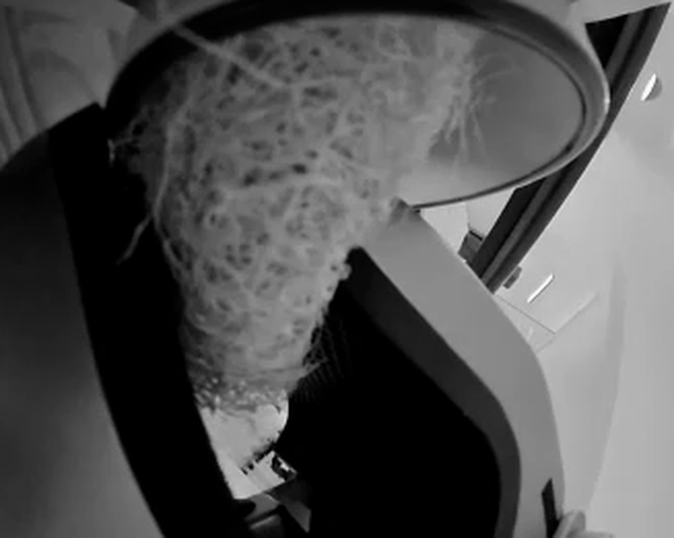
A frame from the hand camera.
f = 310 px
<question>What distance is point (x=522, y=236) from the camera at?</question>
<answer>Around 1.6 feet</answer>
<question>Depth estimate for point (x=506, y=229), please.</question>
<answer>Around 1.7 feet</answer>
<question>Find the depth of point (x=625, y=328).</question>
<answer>Around 6.1 feet</answer>
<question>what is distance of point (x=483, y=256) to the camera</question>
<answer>Around 1.9 feet</answer>
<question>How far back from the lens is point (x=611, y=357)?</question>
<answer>Around 6.0 feet</answer>
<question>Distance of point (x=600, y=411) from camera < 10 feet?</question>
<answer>Yes</answer>
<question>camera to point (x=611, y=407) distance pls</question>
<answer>Around 5.0 feet</answer>
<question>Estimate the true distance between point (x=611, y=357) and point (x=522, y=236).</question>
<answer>Around 7.3 feet</answer>
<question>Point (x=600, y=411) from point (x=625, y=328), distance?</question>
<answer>Around 2.3 feet</answer>
